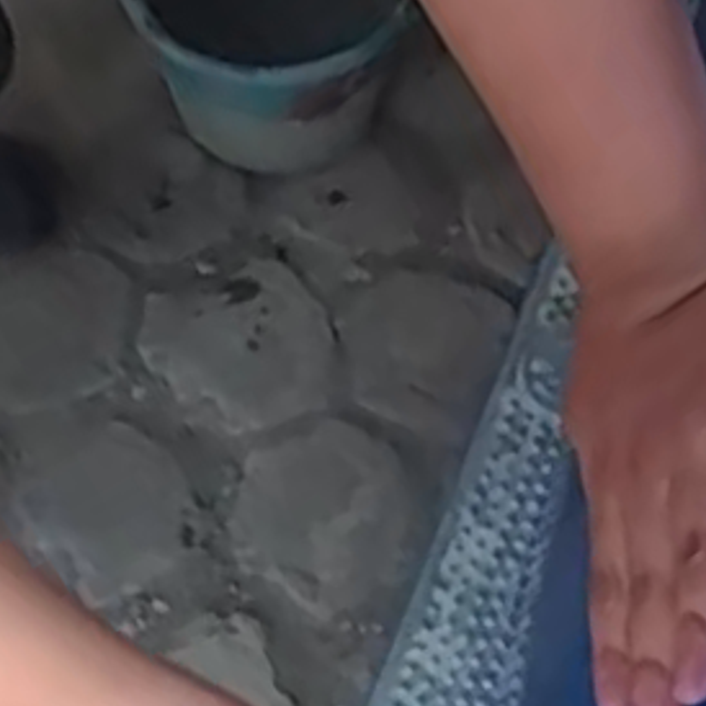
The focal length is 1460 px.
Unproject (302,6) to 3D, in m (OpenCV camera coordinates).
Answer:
(-0.048, -0.325, 1.398)

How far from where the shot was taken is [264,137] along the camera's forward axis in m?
1.455

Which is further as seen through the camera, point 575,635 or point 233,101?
point 233,101

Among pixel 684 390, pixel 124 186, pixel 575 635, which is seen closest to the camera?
pixel 684 390

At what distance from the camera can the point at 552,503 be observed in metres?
1.131

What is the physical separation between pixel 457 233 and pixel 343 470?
287mm

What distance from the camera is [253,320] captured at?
1.418 meters

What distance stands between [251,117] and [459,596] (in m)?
0.535

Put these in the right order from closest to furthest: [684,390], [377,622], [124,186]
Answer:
[684,390] < [377,622] < [124,186]

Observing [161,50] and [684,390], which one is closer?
[684,390]

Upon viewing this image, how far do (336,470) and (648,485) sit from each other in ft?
2.849

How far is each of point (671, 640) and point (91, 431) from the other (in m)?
0.959

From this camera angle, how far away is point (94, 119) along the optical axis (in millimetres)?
1539

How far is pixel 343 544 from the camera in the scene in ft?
4.369

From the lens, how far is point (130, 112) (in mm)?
1549

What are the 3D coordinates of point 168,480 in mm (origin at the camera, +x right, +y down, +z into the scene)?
(-172, 119, 1354)

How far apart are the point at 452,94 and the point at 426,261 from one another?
0.565 feet

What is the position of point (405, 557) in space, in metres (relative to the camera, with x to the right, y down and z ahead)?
(0.048, 0.187, 1.319)

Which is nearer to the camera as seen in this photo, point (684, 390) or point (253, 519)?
point (684, 390)

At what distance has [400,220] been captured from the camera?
4.932 ft

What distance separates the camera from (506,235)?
4.849ft

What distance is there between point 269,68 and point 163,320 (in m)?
0.265

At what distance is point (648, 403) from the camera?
0.509 meters
